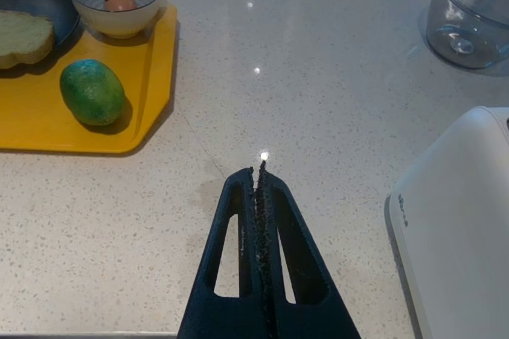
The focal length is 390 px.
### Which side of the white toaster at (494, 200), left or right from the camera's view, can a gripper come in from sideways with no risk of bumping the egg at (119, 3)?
right

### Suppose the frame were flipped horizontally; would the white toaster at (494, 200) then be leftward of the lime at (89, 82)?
yes

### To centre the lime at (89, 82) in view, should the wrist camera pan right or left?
left

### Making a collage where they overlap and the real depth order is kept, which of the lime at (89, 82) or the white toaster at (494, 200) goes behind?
the lime

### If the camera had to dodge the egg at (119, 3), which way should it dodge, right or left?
right

